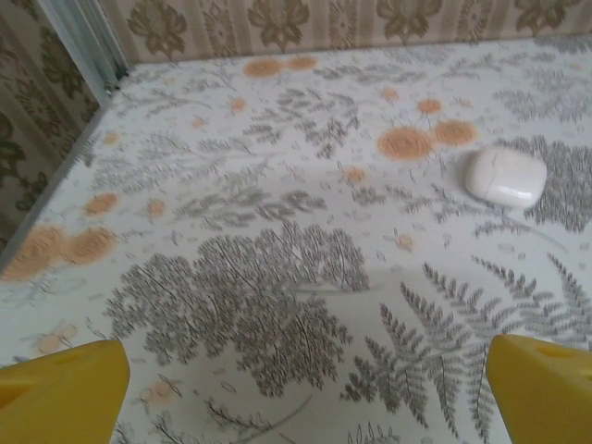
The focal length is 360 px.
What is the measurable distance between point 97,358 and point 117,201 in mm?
216

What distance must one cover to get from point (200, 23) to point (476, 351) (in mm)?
427

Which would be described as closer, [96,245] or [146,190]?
[96,245]

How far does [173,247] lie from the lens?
23.9 centimetres

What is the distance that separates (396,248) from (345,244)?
3.1 centimetres

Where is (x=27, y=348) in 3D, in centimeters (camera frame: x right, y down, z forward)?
(-15.5, 7.2, 20.3)

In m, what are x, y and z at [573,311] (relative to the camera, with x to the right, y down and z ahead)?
(0.144, 0.047, 0.188)

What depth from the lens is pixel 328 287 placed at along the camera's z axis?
210 mm

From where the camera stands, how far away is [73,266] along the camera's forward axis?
0.24m

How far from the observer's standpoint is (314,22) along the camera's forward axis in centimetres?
40.5

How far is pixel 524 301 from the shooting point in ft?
0.64

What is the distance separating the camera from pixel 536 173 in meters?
0.22

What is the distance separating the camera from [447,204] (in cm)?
24.0

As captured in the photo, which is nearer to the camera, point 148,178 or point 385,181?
point 385,181

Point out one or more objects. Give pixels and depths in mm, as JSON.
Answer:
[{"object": "charging case", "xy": [504, 176], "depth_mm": 226}]

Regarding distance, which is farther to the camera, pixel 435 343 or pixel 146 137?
pixel 146 137

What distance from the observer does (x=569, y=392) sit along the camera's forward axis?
6.5cm

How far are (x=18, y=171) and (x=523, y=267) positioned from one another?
42.2 centimetres
